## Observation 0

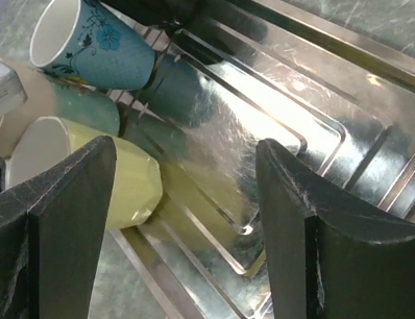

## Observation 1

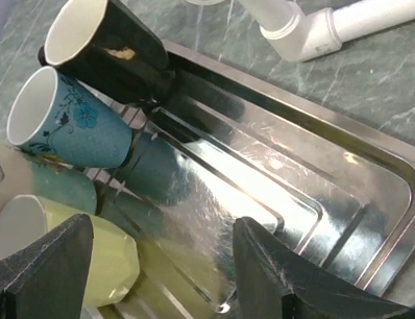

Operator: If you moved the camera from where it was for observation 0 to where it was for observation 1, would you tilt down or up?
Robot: up
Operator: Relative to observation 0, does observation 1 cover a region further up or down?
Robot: up
